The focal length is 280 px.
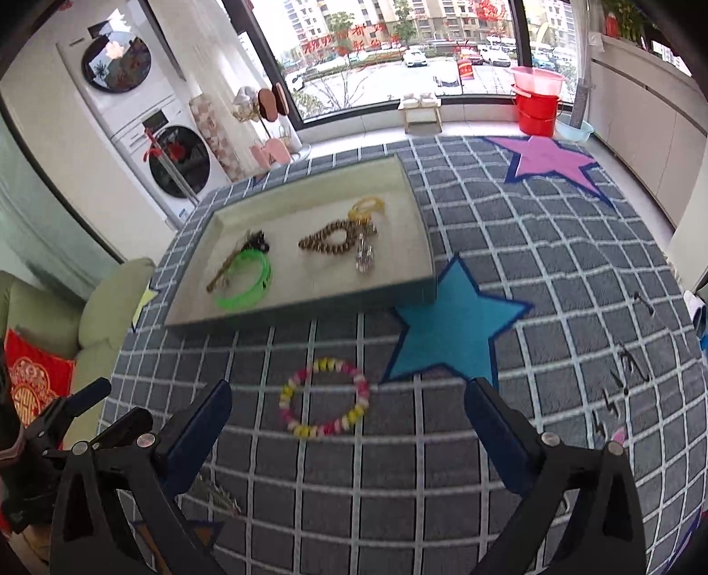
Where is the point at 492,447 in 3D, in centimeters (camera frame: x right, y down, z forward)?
(4.8, 5.4, 7.4)

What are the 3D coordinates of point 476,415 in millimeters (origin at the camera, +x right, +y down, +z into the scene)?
(47, 47, 88)

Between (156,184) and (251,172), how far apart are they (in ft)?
2.712

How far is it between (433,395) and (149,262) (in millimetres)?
752

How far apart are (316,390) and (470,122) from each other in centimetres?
201.4

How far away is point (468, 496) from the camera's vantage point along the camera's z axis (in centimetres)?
12.8

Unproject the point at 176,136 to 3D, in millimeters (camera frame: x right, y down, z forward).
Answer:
(-1065, -942, 1241)

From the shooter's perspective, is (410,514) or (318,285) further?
(318,285)

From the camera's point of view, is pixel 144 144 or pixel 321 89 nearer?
pixel 144 144

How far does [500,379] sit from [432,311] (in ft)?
0.256

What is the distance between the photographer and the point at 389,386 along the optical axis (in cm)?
19.2

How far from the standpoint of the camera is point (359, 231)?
0.279 m

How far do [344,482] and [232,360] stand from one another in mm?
156

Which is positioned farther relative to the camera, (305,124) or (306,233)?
(305,124)

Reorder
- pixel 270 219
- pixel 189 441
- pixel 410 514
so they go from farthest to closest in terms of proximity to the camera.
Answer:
pixel 270 219 → pixel 410 514 → pixel 189 441

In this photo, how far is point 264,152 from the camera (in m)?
1.640

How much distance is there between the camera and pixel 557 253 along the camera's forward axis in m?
0.213

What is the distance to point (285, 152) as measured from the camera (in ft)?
5.481

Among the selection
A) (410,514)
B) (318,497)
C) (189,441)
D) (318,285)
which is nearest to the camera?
(189,441)

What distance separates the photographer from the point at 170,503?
37mm

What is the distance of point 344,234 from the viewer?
300mm

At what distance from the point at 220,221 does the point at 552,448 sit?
45.1 centimetres

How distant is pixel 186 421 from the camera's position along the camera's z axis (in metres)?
0.069
